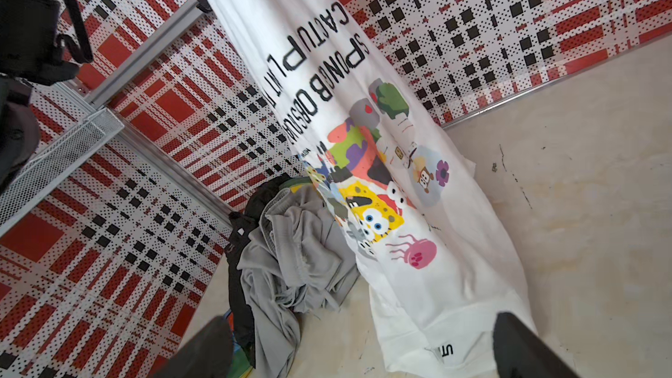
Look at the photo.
The approach depth from the fingertips to the cloth at (389, 172) is about 18.1 cm.
To line the gripper up with the grey garment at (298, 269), it needs to move 10.1 cm to the left.
